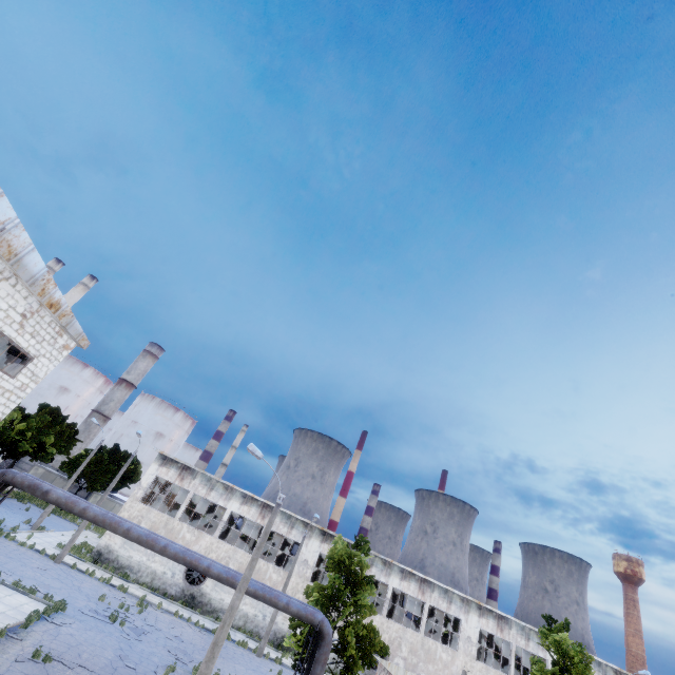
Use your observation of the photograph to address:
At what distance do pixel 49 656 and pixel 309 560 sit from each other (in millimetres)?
23188

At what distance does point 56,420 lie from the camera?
42.1 meters

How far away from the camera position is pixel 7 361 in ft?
175

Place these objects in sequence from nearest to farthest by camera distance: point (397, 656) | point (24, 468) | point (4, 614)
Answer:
point (4, 614) → point (397, 656) → point (24, 468)

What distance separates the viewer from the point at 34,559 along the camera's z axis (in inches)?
950

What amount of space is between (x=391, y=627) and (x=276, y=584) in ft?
38.9

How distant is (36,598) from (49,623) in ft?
9.00

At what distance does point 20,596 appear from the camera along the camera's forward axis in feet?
59.6

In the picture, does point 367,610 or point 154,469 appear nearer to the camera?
point 367,610

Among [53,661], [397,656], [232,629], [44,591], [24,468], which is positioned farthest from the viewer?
[24,468]

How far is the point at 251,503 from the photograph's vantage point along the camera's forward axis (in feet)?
113

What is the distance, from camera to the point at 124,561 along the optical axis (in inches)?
1174

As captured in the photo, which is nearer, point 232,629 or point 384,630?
point 232,629

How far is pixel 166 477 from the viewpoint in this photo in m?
33.6

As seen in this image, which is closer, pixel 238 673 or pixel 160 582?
pixel 238 673

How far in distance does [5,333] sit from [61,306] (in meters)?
2.03

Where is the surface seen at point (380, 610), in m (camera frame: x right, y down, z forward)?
(6.09, 38.88, 48.12)

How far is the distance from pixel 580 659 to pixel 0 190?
3543cm

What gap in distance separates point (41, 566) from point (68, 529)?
669 inches

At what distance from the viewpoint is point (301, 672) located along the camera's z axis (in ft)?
49.0

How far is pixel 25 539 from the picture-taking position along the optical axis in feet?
90.2

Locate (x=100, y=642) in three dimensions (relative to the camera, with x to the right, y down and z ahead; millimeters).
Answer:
(-12146, 15662, 17312)

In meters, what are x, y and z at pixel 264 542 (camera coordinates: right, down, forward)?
(-3.05, 8.54, 14.05)
